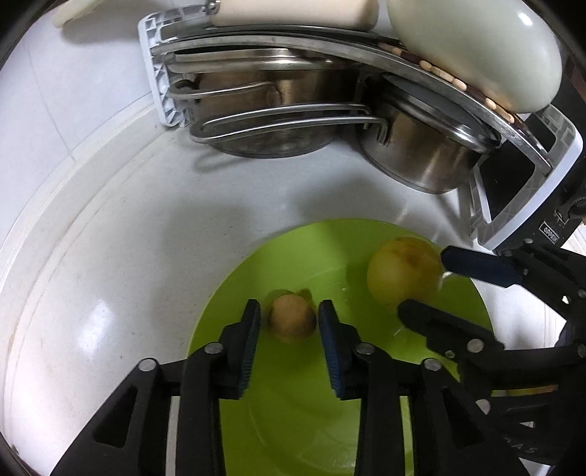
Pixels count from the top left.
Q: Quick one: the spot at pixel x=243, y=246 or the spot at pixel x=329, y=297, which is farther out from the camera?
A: the spot at pixel x=243, y=246
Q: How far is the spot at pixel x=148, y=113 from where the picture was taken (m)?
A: 0.209 metres
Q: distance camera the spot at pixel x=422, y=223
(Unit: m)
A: 0.190 metres
